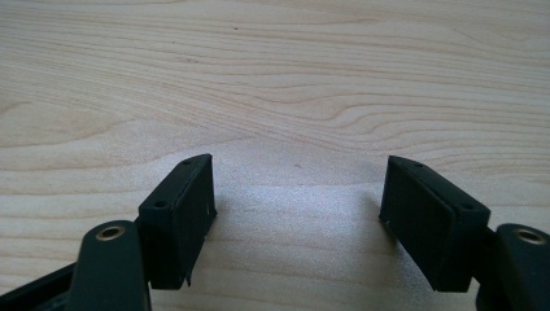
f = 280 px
Question: what is distance of the surface at (266, 149) to the camera
Reply in plain English.
Answer: I'd estimate 12.0 cm.

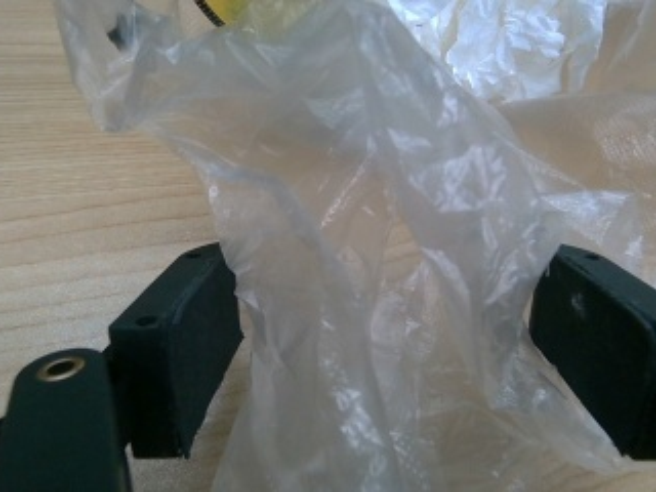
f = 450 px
Question: what is distance of the surface at (154, 242) to the camera
Reply in plain English.
Answer: I'd estimate 13.2 cm.

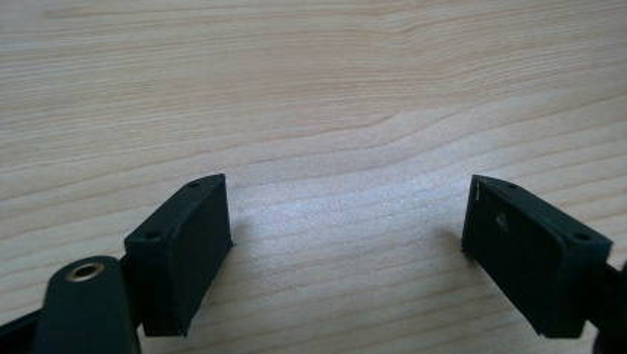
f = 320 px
Question: what is distance of the surface at (76, 135) to the camera
Reply in plain English.
Answer: I'd estimate 12.4 cm.

